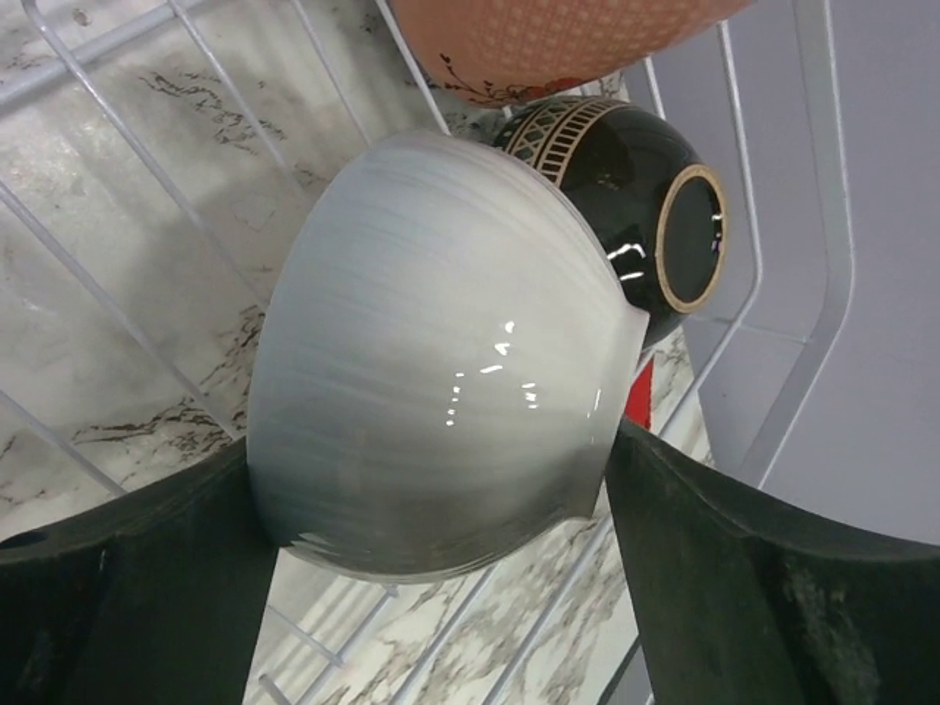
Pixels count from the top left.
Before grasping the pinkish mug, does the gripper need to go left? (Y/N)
N.
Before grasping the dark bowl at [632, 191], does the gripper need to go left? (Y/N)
N.
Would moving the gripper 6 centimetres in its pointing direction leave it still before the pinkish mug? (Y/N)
Y.
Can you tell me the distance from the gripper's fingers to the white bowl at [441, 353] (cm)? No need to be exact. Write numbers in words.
Five centimetres.
